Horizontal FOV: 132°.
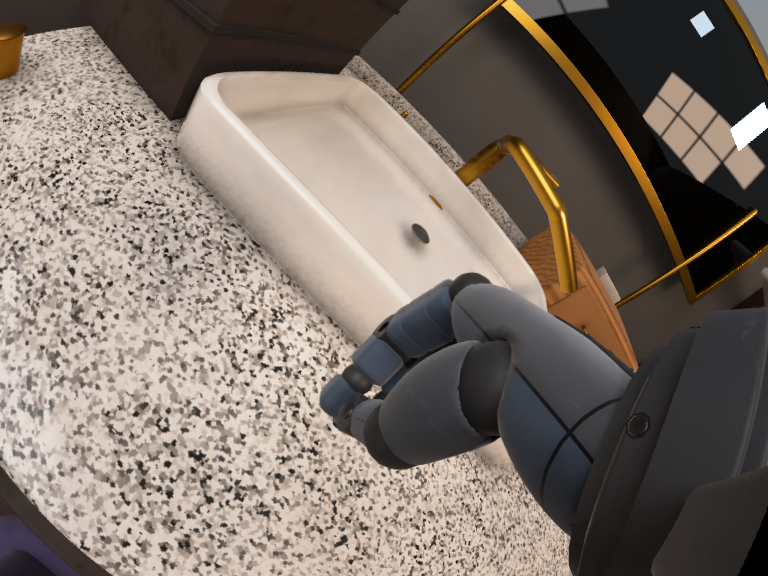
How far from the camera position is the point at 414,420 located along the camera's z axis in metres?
0.08

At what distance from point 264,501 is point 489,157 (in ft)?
2.28

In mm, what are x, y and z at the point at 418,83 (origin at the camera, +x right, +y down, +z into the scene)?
(151, -893, 1257)

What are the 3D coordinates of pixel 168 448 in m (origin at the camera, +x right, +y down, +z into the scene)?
(-0.154, 0.115, 0.183)

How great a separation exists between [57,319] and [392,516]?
0.34 m

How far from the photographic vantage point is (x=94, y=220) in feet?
0.69

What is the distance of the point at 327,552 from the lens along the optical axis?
0.703 ft

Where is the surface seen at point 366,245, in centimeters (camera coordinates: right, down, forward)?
(-2.4, -5.8, 45.0)

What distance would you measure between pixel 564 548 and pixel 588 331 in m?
0.55

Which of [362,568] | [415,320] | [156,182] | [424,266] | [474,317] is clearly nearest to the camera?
[474,317]

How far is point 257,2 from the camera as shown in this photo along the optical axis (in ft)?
0.83

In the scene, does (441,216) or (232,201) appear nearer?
(232,201)

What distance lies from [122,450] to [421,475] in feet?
0.97

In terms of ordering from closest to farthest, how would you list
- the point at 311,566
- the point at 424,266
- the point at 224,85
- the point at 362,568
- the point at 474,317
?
the point at 474,317 → the point at 311,566 → the point at 362,568 → the point at 224,85 → the point at 424,266

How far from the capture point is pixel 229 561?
163 millimetres

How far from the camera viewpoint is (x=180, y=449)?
0.620 feet

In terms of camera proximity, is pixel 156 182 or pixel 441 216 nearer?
pixel 156 182

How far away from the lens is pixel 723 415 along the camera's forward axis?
21mm

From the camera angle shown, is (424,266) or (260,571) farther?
(424,266)

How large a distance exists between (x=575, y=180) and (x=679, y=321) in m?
1.06

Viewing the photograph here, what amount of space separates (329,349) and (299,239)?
0.12 m

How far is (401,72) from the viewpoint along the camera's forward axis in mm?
1250

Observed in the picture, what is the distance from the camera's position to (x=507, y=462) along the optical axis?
0.41 meters
